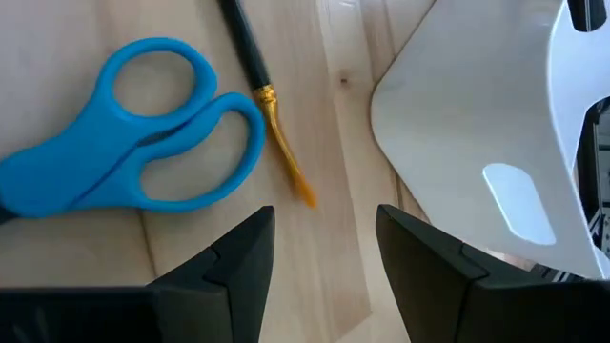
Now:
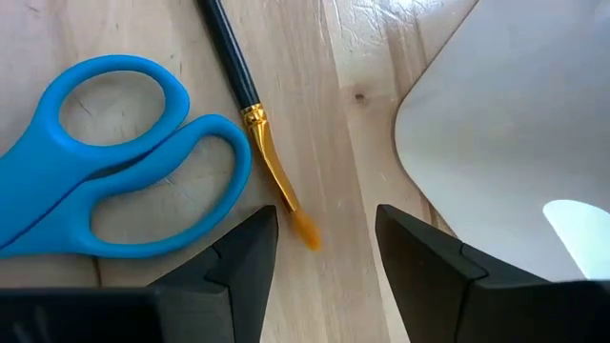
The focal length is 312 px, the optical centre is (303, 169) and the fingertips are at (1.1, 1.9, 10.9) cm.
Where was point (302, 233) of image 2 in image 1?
[303, 196]
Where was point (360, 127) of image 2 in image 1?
[344, 106]
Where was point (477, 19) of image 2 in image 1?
[435, 19]
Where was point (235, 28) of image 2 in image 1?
[248, 16]
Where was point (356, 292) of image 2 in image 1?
[341, 241]
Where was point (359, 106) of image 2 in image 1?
[343, 88]
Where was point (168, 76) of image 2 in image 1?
[198, 57]
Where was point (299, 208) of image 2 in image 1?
[302, 174]
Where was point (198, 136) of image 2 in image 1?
[222, 112]
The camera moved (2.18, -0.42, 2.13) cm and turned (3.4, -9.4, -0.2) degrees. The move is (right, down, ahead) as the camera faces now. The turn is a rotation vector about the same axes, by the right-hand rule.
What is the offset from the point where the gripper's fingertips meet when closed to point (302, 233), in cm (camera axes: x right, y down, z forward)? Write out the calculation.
Same point in image 1: (303, 196)
Lens distortion: small
Corrected for the turn = (303, 196) rotated by (-3.4, 9.4, 0.2) degrees = (355, 215)
Shift in x = 355 - 302 = 53 px
Pixels from centre = 355 - 303 = 52 px
Depth = (focal length × move right - pixels from centre × move ahead) / shift = (312 × 2.18 - 52 × 2.13) / 53 = (680.16 - 110.76) / 53 = 569.4 / 53 = 10.7 cm
Right of the camera = (x - centre x) × depth / focal length = (302 - 303) × 10.7 / 312 = 0.0 cm
Down from the camera = (y - centre y) × depth / focal length = (233 - 169) × 10.7 / 312 = 2.2 cm
Offset = (right, down, depth) - fingertips = (0.0, 2.2, 10.7) - (1.1, 1.9, 10.9) = (-1.1, 0.3, -0.2) cm
Between the fingers? yes
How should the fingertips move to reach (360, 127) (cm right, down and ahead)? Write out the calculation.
Same point in image 1: (344, 106)
Lens distortion: small
Corrected for the turn = (344, 106) rotated by (-3.4, 9.4, 0.2) degrees = (397, 123)
Shift in x = 397 - 360 = 37 px
Pixels from centre = 397 - 303 = 94 px
Depth = (focal length × move right - pixels from centre × move ahead) / shift = (312 × 2.18 - 94 × 2.13) / 37 = (680.16 - 200.22) / 37 = 479.94 / 37 = 13.0 cm
Right of the camera = (x - centre x) × depth / focal length = (360 - 303) × 13.0 / 312 = 2.4 cm
Down from the camera = (y - centre y) × depth / focal length = (127 - 169) × 13.0 / 312 = -1.8 cm
Offset = (right, down, depth) - fingertips = (2.4, -1.8, 13.0) - (1.1, 1.9, 10.9) = (1.3, -3.7, 2.1) cm
Between the fingers? no
